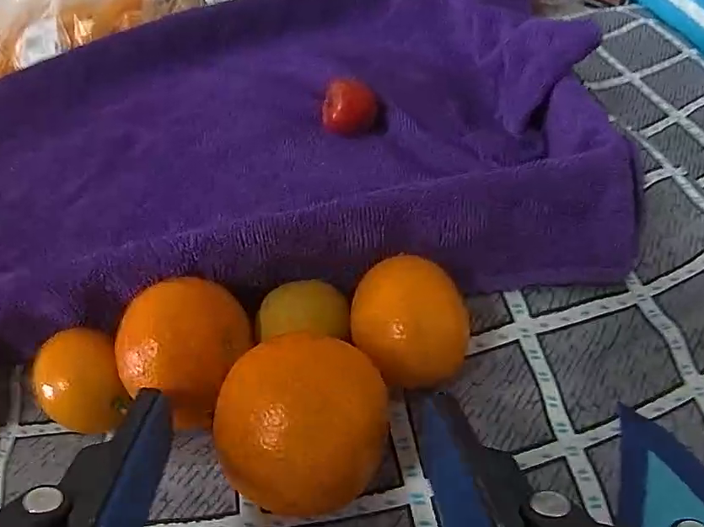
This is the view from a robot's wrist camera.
If something struck the purple towel at (169, 149) on its right as seen in the photo, would the purple towel at (169, 149) move toward the edge or the middle of the frame?
[a] the middle
[b] the edge
b
Of the right or left border of the picture, which does the purple towel at (169, 149) sit away from?
[a] right
[b] left
a
